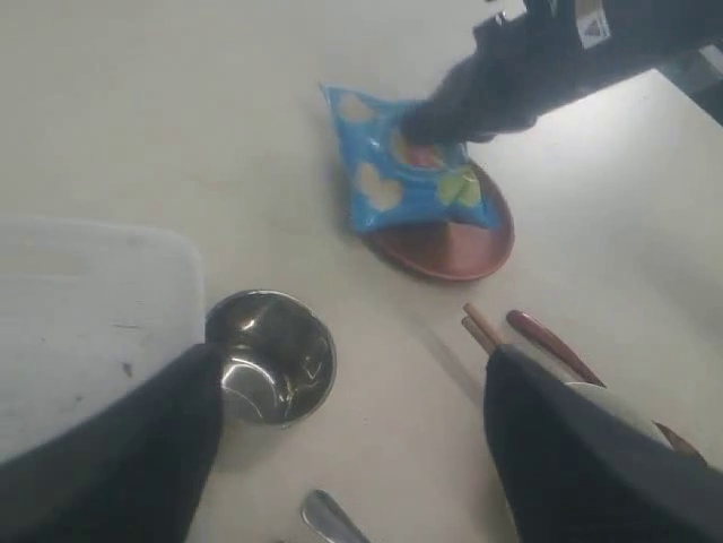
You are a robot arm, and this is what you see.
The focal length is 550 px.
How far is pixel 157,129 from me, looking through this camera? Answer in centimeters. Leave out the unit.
40.8
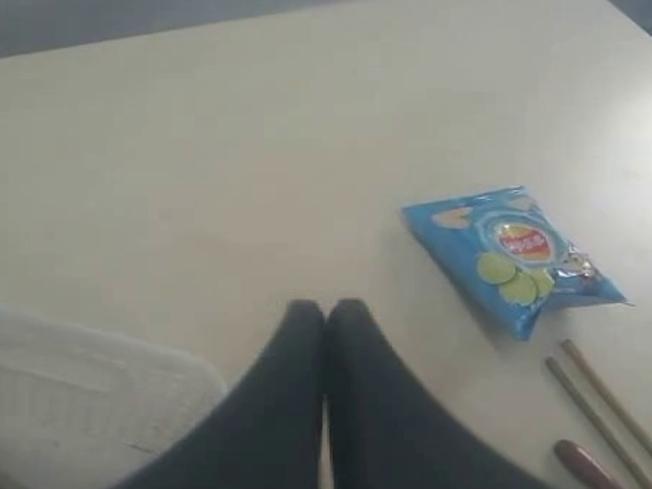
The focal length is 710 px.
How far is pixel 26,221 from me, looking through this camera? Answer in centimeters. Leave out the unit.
44.6
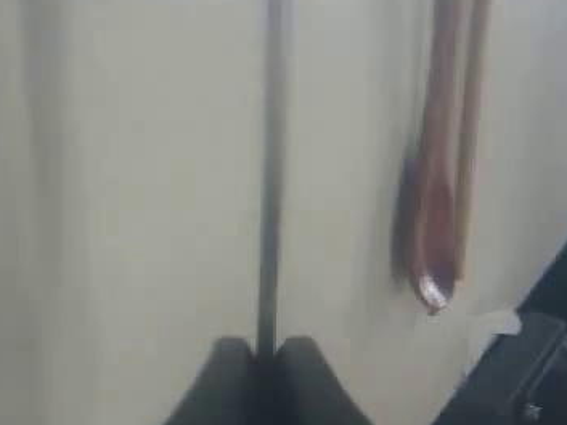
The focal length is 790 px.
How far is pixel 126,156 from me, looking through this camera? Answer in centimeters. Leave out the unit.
16.4
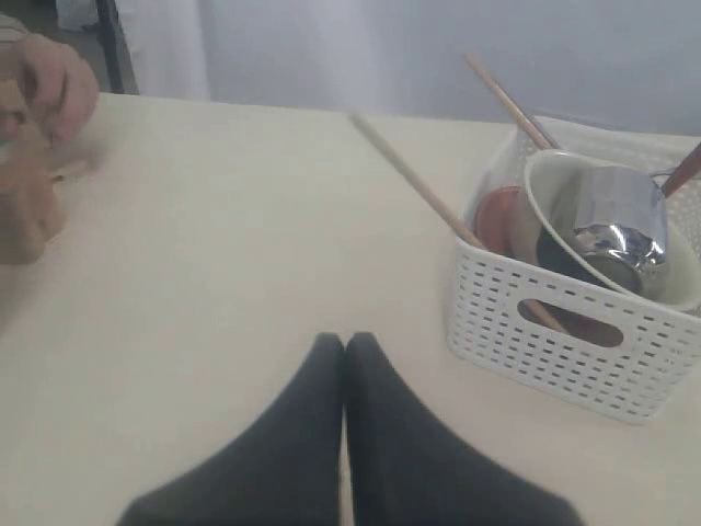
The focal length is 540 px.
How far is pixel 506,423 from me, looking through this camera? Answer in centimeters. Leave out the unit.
32.9
